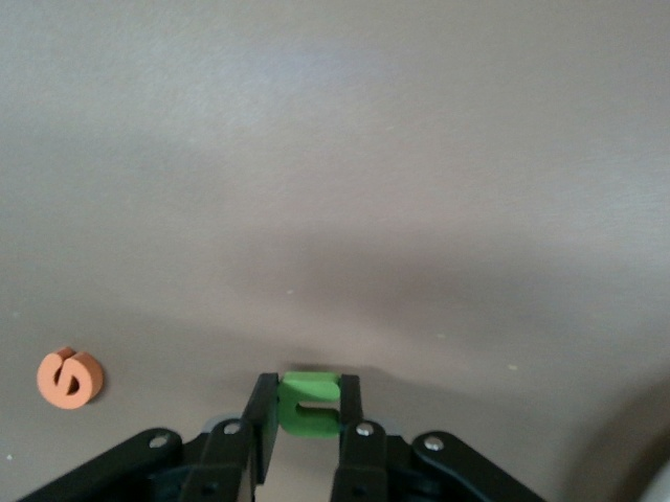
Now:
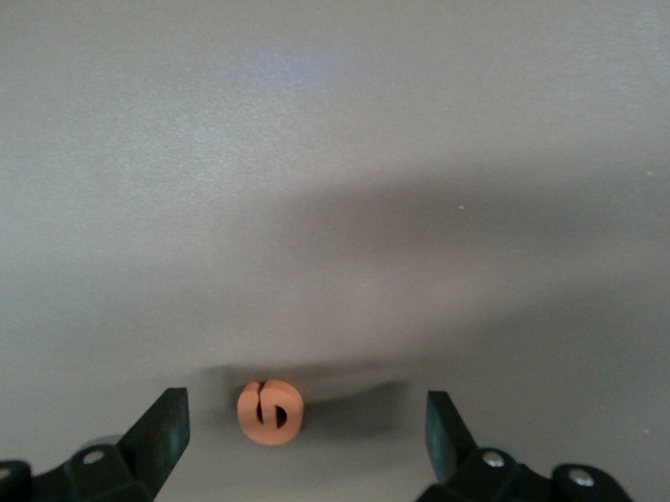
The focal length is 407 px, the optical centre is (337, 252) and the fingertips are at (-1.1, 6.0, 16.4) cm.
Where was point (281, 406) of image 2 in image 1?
[76, 376]
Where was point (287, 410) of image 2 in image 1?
[81, 381]
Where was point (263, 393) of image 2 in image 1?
[66, 361]
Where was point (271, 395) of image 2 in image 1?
[72, 366]
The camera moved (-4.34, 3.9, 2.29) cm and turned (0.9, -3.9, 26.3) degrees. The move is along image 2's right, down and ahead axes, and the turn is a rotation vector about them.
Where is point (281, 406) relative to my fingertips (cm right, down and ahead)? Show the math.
Match in image 1: (76, 376)
Lens distortion: small
With the camera's turn undone = (76, 376) rotated by (-0.9, 3.9, -26.3) degrees = (191, 473)
Shift in x = 191 - 281 = -90 px
Pixels from centre = 191 - 337 = -146 px
Depth = (focal length · move right - pixels from centre · move ahead) / shift = (407 · (-4.34) - (-146) · 2.29) / (-90) = (-1766.38 - (-334.34)) / (-90) = -1432.04 / (-90) = 15.9 cm
Right of the camera = (x - centre x) · depth / focal length = (281 - 337) · 15.9 / 407 = -2.2 cm
Down from the camera = (y - centre y) · depth / focal length = (406 - 252) · 15.9 / 407 = 6.0 cm
Offset = (right, down, depth) - fingertips = (-2.2, 6.0, 15.9) - (-1.1, 6.0, 16.4) = (-1.1, 0.0, -0.5) cm
Between the fingers? yes
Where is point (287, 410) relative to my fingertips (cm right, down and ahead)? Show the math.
Match in image 1: (81, 381)
Lens distortion: small
With the camera's turn undone = (81, 381) rotated by (-0.9, 3.9, -26.3) degrees = (197, 475)
Shift in x = 197 - 287 = -90 px
Pixels from centre = 197 - 337 = -140 px
Depth = (focal length · move right - pixels from centre · move ahead) / shift = (407 · (-4.34) - (-140) · 2.29) / (-90) = (-1766.38 - (-320.6)) / (-90) = -1445.78 / (-90) = 16.1 cm
Right of the camera = (x - centre x) · depth / focal length = (287 - 337) · 16.1 / 407 = -2.0 cm
Down from the camera = (y - centre y) · depth / focal length = (410 - 252) · 16.1 / 407 = 6.3 cm
Offset = (right, down, depth) - fingertips = (-2.0, 6.3, 16.1) - (-1.1, 6.0, 16.4) = (-0.9, 0.3, -0.3) cm
Between the fingers? yes
